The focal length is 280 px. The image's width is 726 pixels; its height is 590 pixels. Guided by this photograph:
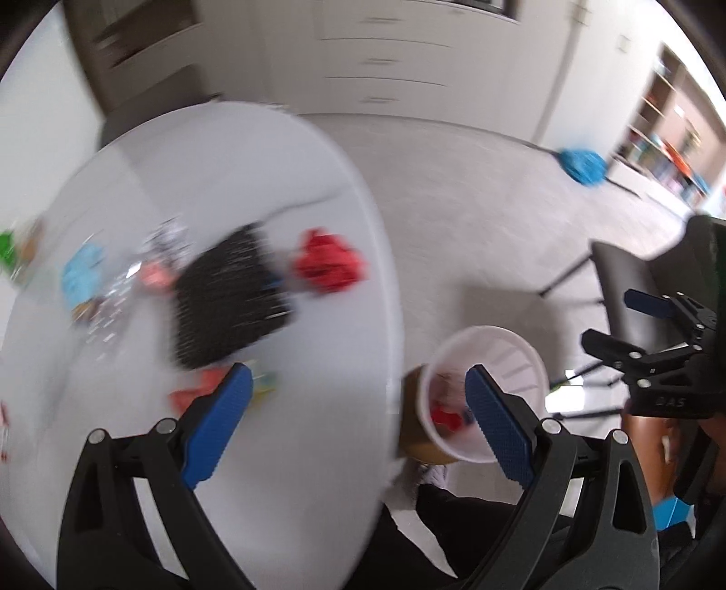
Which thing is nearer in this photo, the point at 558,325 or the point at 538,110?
the point at 558,325

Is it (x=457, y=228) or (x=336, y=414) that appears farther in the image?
(x=457, y=228)

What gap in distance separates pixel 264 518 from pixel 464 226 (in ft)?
4.326

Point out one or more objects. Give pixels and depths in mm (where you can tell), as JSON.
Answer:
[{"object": "light blue packet", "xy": [82, 272]}, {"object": "silvery wrapper", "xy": [131, 281], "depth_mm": 272}, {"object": "black keyboard-like slab", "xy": [227, 300], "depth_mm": 199}, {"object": "orange-red wrapper", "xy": [200, 389]}, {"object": "round white table", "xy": [272, 190], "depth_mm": 324}, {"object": "crumpled red wrapper", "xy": [329, 261], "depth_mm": 228}]

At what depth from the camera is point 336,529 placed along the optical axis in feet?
0.537

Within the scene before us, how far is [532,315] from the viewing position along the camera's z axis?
1.021 m

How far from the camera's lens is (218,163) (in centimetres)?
36.3

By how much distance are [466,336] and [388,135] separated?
5.109ft

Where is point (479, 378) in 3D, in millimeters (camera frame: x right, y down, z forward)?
(48, 33, 99)

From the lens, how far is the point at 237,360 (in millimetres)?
230

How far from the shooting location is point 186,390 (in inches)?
8.13

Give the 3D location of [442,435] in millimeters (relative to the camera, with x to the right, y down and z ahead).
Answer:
(192, 319, 560)

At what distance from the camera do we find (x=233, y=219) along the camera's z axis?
0.304 metres

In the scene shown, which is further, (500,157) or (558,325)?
(500,157)

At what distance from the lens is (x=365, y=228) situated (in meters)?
0.291

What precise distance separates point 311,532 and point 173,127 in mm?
775

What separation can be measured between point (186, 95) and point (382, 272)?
0.874 meters

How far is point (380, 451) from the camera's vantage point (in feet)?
0.641
